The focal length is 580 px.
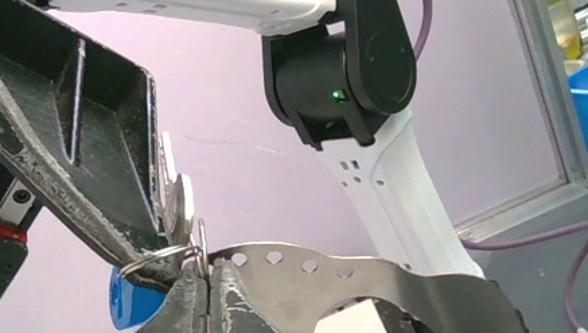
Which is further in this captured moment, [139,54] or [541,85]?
[541,85]

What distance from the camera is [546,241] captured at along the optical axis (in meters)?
0.775

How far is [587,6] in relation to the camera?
4.565 ft

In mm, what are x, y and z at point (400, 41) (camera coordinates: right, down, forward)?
(70, -84, 409)

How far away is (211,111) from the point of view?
2.542 feet

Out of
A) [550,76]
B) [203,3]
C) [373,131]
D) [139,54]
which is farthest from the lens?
[550,76]

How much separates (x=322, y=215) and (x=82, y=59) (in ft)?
2.310

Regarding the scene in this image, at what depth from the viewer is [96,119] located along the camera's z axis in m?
0.161

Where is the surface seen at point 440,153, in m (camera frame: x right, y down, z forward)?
(0.197, -0.017, 0.831)

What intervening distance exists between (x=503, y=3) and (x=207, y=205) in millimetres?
464

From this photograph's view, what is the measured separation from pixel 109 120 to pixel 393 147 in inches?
11.44

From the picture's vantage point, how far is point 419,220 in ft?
1.491

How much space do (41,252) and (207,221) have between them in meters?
0.253

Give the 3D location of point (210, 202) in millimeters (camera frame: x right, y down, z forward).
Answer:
(-121, 52, 817)

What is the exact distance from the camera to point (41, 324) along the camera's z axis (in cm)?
84.5

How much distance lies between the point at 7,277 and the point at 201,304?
4.75 inches

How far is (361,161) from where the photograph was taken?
0.436 meters

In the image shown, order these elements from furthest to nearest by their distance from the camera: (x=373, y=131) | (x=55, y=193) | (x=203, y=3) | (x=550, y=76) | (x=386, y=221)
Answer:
(x=550, y=76)
(x=386, y=221)
(x=373, y=131)
(x=203, y=3)
(x=55, y=193)

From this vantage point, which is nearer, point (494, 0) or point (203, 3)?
point (203, 3)

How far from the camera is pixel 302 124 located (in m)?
0.437

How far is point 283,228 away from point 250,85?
21.4 cm

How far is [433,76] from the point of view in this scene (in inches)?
31.29
